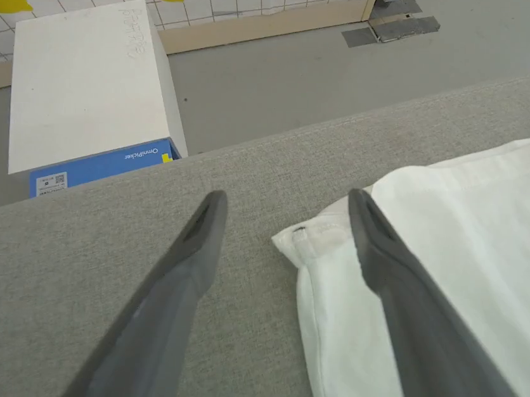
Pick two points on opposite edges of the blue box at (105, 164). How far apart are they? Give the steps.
Real span ≈ 20.4 cm
Endpoints: (30, 184), (174, 146)
Span in pixels = √((174 − 30)² + (184 − 146)²) = 149 px
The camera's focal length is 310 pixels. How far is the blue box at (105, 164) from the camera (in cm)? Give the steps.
Depth = focal length × real span / span in pixels = 310 × 20.4 / 149 = 42.4 cm
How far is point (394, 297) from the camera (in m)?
0.080
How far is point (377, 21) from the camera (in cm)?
75.5
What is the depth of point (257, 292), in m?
0.165
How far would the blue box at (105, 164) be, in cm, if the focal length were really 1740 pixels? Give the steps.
Depth = focal length × real span / span in pixels = 1740 × 20.4 / 149 = 238.2 cm
